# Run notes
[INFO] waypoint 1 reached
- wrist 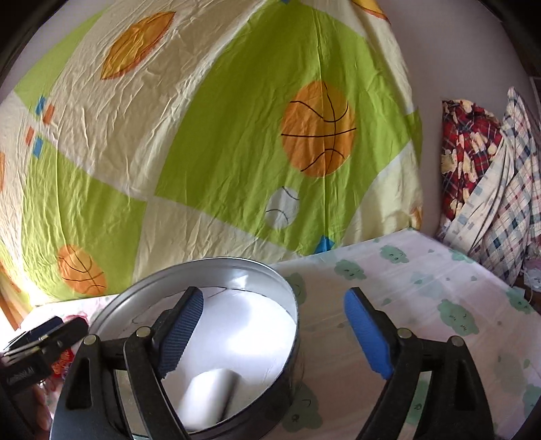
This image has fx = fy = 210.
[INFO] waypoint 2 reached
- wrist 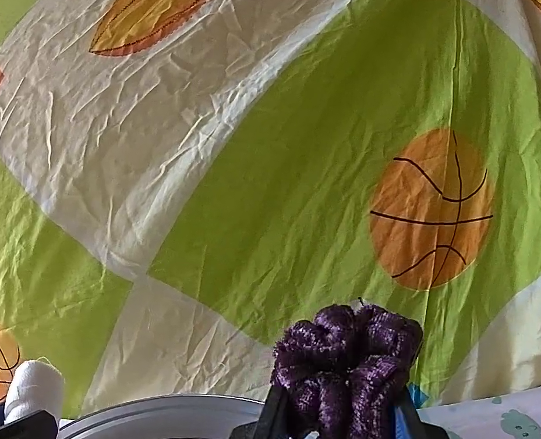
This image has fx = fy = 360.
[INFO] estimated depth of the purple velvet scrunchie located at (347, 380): 10.6 centimeters.
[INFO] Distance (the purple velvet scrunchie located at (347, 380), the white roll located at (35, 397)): 16.5 centimeters.
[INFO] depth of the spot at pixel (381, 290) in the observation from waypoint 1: 25.1 centimeters.
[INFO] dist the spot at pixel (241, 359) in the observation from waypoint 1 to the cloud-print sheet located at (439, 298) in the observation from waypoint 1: 25.9 centimeters.
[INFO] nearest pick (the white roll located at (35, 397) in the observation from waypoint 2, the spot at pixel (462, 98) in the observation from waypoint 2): The white roll located at (35, 397) in the observation from waypoint 2.
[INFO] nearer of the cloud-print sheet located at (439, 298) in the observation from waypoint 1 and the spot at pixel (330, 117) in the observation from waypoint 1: The cloud-print sheet located at (439, 298) in the observation from waypoint 1.
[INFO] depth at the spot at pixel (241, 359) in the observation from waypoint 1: 19.4 centimeters.
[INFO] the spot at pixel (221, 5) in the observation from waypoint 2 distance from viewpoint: 32.0 centimeters.
